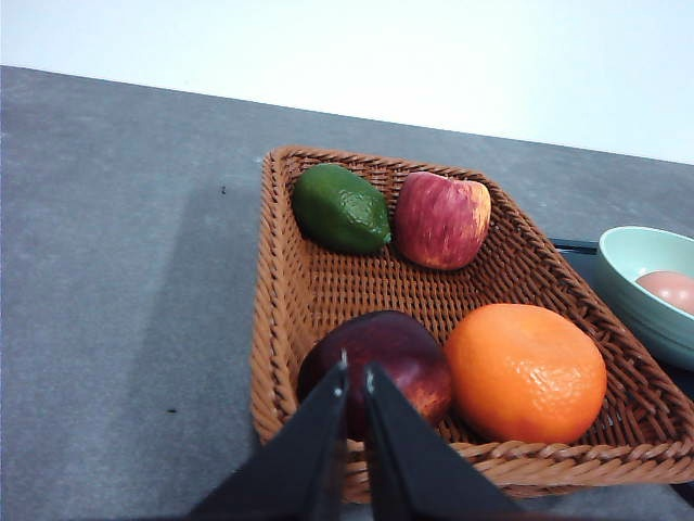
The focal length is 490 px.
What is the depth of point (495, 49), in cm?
70.3
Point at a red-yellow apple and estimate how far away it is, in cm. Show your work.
Location: (442, 218)
Edges: (393, 213), (487, 231)
Size in pixels = √((487 − 393)² + (231 − 213)²) = 96 px
Real size ≈ 6.9 cm
Distance from the camera = focal length × real size ÷ size in pixels = 490 × 6.9 ÷ 96 = 35.2 cm
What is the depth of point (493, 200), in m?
0.402
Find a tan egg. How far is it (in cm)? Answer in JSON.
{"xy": [668, 291], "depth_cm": 38.8}
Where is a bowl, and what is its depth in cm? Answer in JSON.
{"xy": [640, 302], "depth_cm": 31.8}
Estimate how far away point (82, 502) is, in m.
0.200
